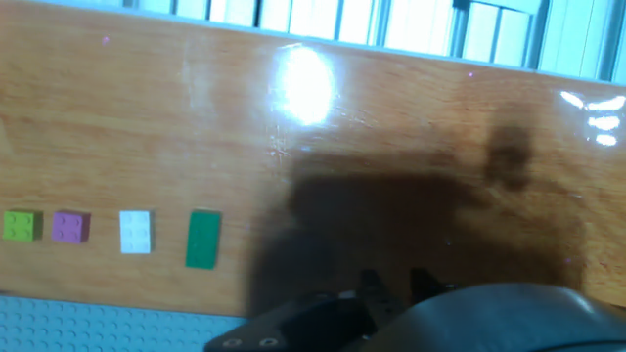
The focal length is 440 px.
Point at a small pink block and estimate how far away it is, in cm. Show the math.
Pixel: (70, 221)
Opposite edges: (69, 241), (72, 212)
Size in the image = √((72 - 69)² + (241 - 212)²) = 29 px
Actual size ≈ 1.6 cm
Distance from the camera = focal length × actual size / size in the image = 440 × 1.6 / 29 = 24.3 cm
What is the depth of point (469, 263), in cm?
26.6
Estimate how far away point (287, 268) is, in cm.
26.3
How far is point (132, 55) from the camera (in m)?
0.247
